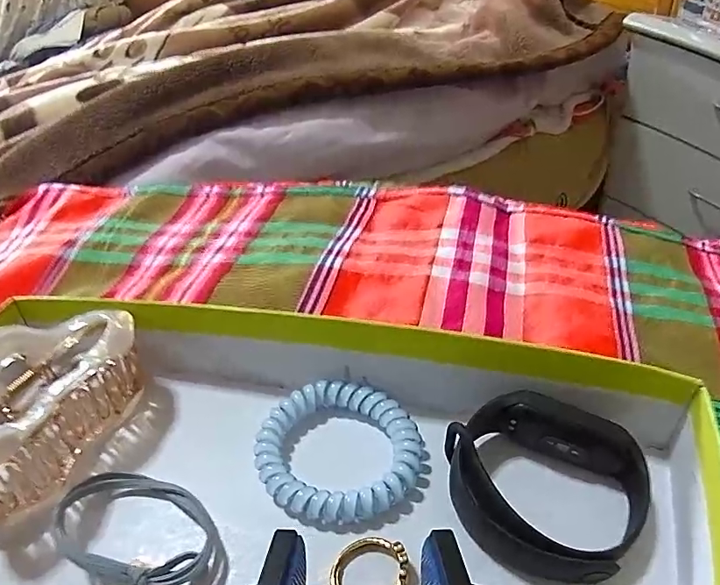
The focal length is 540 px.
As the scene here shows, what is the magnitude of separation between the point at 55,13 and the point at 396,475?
2.63 meters

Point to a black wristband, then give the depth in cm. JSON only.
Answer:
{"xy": [547, 487], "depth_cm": 15.5}

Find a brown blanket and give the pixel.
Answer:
[188, 61]

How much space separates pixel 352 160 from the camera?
54.6cm

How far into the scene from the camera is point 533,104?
2.202 ft

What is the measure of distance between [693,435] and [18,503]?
8.83 inches

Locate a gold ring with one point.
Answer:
(372, 574)

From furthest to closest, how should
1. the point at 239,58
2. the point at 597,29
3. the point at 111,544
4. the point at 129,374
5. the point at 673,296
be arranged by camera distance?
the point at 597,29, the point at 239,58, the point at 673,296, the point at 129,374, the point at 111,544

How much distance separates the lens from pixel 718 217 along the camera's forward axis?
0.66 m

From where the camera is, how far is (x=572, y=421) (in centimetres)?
15.6

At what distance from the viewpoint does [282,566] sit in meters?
0.10

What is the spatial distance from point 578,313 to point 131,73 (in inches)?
31.91

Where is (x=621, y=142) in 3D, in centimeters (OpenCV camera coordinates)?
(39.8, -25.2, 75.2)

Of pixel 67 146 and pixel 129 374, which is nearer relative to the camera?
pixel 129 374

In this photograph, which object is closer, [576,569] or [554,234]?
[576,569]

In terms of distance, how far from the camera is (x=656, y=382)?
15.3cm

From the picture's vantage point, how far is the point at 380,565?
138mm

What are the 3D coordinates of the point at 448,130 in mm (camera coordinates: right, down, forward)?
(99, -189, 596)

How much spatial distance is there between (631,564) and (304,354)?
0.13 metres

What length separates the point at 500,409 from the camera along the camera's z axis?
0.16 metres

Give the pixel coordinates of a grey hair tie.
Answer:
(140,535)

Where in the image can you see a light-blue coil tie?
(342,452)
